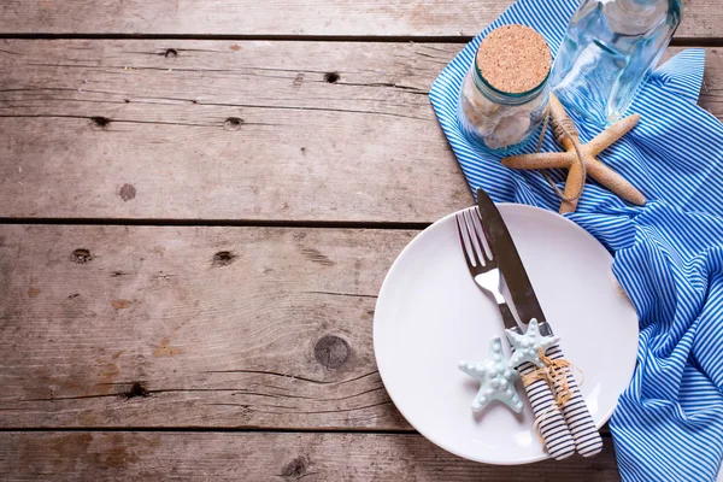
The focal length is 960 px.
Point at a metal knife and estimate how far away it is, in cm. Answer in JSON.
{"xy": [533, 310], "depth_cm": 74.7}
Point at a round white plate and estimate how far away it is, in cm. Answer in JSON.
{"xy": [470, 319], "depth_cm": 76.4}
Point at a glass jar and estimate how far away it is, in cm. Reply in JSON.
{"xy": [505, 90], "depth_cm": 71.2}
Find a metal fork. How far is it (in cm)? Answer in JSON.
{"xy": [492, 286], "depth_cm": 76.3}
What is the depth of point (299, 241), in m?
0.81
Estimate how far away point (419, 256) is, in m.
0.76
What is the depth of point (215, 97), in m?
0.84
